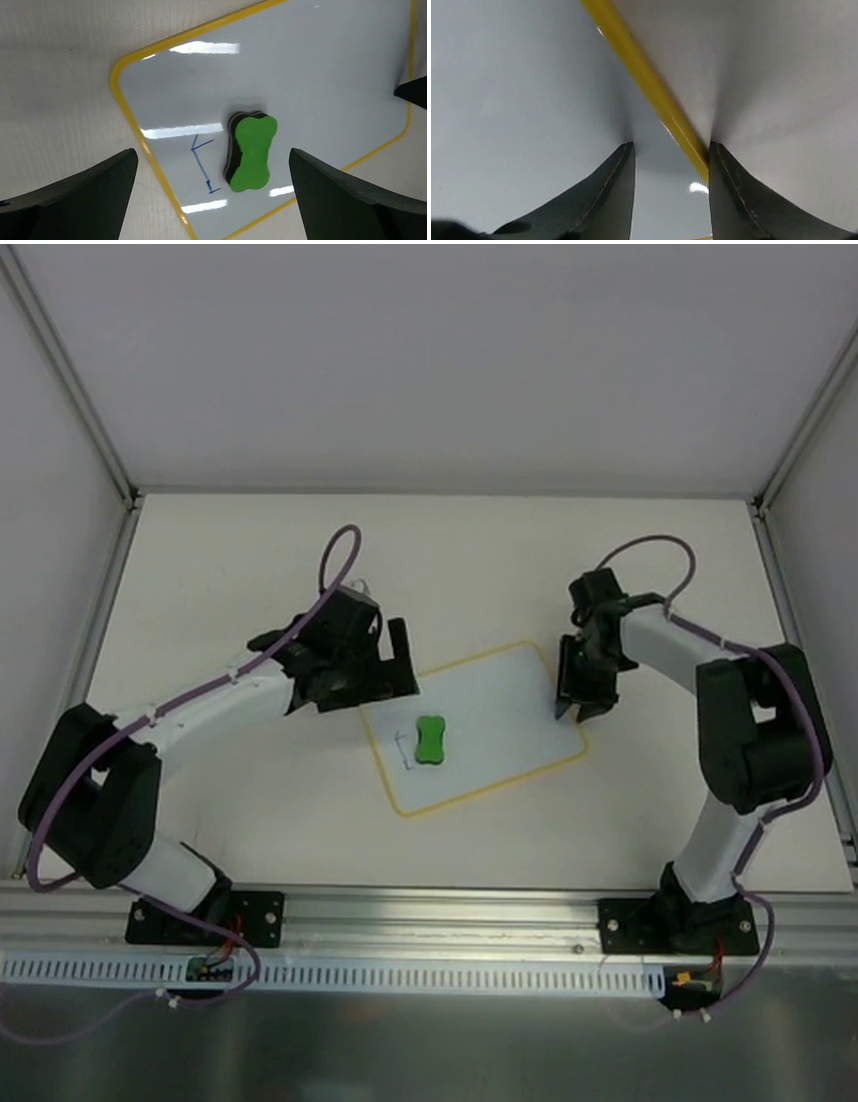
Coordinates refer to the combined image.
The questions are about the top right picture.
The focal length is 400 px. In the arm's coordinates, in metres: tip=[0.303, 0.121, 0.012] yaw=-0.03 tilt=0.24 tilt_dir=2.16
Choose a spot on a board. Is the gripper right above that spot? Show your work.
Board: pixel (471, 61)
Where the gripper would land: (671, 129)
Offset right in the picture ≈ -0.076 m
Offset up in the picture ≈ 0.025 m
Picture right, in the arm's axes = (cos(yaw), sin(yaw)) = (cos(-0.03), sin(-0.03)) = (1.000, -0.030)
Picture up, in the arm's axes = (-sin(yaw), cos(yaw)) = (0.030, 1.000)
Move = offset right · picture right + offset up · picture up = -0.076 · (1.000, -0.030) + 0.025 · (0.030, 1.000) = (-0.075, 0.027) m
New position = tip + move = (0.303, 0.121) + (-0.075, 0.027) = (0.228, 0.148) m
Distance to move = √((-0.075)² + 0.027²) = 0.080 m
Lined up (within 0.02 m)? 0.080 ≥ 0.02, so no
